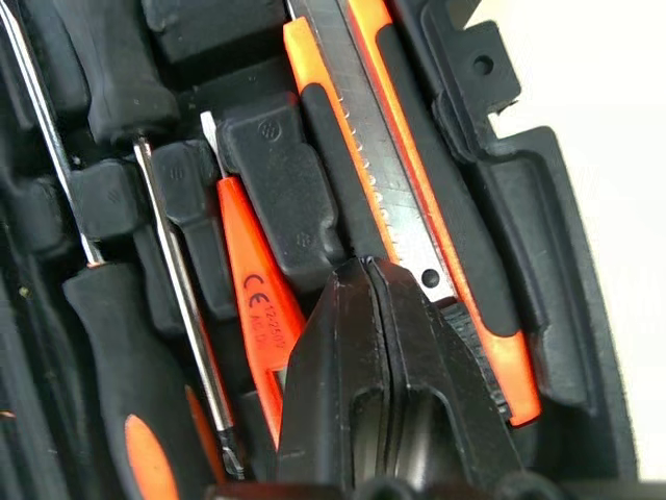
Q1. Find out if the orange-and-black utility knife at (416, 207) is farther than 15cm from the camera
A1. no

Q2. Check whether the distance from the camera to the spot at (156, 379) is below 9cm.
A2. no

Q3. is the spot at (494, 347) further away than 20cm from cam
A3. no

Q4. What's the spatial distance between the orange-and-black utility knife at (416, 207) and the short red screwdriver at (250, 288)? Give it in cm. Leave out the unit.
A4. 4.8

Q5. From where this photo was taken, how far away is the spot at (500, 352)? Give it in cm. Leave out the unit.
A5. 10.4

